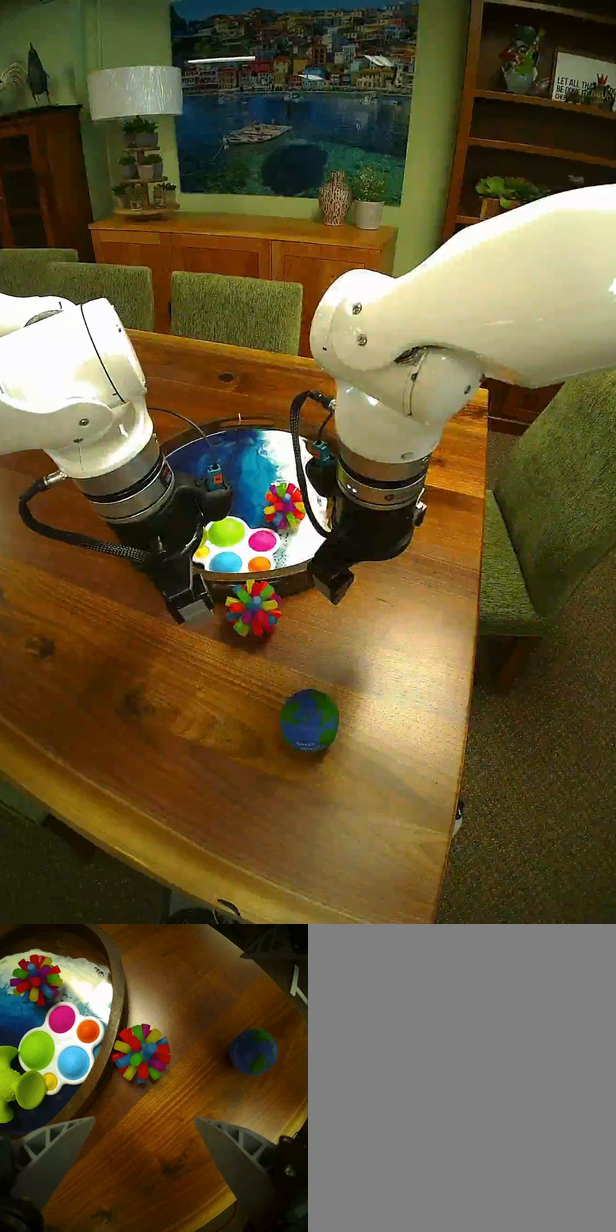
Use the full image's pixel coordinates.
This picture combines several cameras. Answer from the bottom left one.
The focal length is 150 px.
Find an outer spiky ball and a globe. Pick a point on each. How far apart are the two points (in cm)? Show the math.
Outer spiky ball: at (141, 1052), depth ≈ 17.4 cm
Globe: at (254, 1052), depth ≈ 17.4 cm
Offset across the image ≈ 14.0 cm
Depth offset = 17.4 - 17.4 = 0.0 cm
Total distance = √(offset across the image² + depth offset²) = √(14.0² + 0.0²) = 14.0 cm
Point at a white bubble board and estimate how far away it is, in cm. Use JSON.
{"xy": [61, 1046], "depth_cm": 21.1}
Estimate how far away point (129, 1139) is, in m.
0.232
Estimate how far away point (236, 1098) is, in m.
0.231
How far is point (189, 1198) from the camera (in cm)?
23.1
